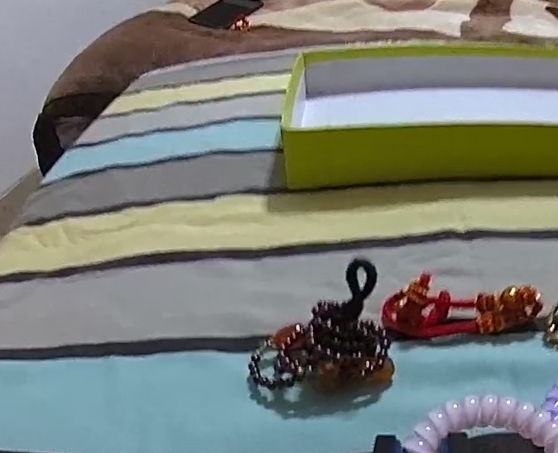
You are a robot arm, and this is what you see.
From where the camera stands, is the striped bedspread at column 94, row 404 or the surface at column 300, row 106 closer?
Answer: Comparing the striped bedspread at column 94, row 404 with the surface at column 300, row 106, the nearer to the camera is the striped bedspread at column 94, row 404.
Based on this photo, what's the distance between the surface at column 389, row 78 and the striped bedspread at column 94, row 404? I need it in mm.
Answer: Between the surface at column 389, row 78 and the striped bedspread at column 94, row 404, the distance is 302 mm.
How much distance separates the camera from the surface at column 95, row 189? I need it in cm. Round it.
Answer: The distance from the camera to the surface at column 95, row 189 is 31 cm.
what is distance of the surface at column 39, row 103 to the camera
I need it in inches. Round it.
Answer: The z-distance from the camera to the surface at column 39, row 103 is 58 in.
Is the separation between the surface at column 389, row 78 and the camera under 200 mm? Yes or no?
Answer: No
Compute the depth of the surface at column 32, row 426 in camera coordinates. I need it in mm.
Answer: Seen from the camera, the surface at column 32, row 426 lies at a depth of 167 mm.
